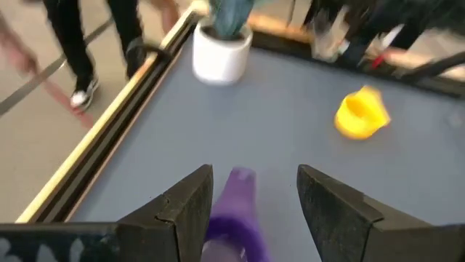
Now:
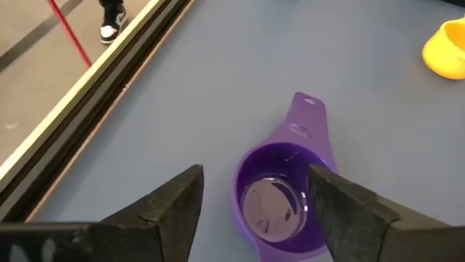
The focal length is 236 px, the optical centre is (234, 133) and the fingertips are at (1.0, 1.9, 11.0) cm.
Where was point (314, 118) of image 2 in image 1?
[244, 192]
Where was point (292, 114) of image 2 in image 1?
[227, 189]
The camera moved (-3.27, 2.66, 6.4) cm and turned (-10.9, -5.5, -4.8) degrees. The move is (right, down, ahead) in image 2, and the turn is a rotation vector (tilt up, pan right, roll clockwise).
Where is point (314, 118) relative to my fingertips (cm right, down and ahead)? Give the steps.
Same point in image 1: (244, 192)
Lens distortion: small
With the camera's turn undone = (244, 192) rotated by (10.9, 5.5, 4.8) degrees = (263, 148)
Parallax in x = 263 - 314 = -51 px
Pixels from centre = 263 - 234 = 29 px
Depth = (focal length * move right - pixels from centre * move ahead) / parallax = (236 * (-3.27) - 29 * 6.4) / (-51) = (-771.72 - 185.6) / (-51) = -957.32 / (-51) = 18.8 cm
Right of the camera = (x - centre x) * depth / focal length = (314 - 234) * 18.8 / 236 = 6.4 cm
Down from the camera = (y - centre y) * depth / focal length = (118 - 133) * 18.8 / 236 = -1.2 cm
Offset = (right, down, depth) - fingertips = (6.4, -1.2, 18.8) - (1.0, 1.9, 11.0) = (5.4, -3.1, 7.8) cm
Would the fingertips close on that exact spot? no
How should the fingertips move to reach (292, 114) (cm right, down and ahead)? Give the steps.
Same point in image 1: (227, 189)
Lens distortion: small
With the camera's turn undone = (227, 189) rotated by (10.9, 5.5, 4.8) degrees = (247, 143)
Parallax in x = 247 - 292 = -45 px
Pixels from centre = 247 - 234 = 13 px
Depth = (focal length * move right - pixels from centre * move ahead) / parallax = (236 * (-3.27) - 13 * 6.4) / (-45) = (-771.72 - 83.2) / (-45) = -854.92 / (-45) = 19.0 cm
Right of the camera = (x - centre x) * depth / focal length = (292 - 234) * 19.0 / 236 = 4.7 cm
Down from the camera = (y - centre y) * depth / focal length = (114 - 133) * 19.0 / 236 = -1.5 cm
Offset = (right, down, depth) - fingertips = (4.7, -1.5, 19.0) - (1.0, 1.9, 11.0) = (3.7, -3.4, 8.0) cm
Would the fingertips close on that exact spot? no
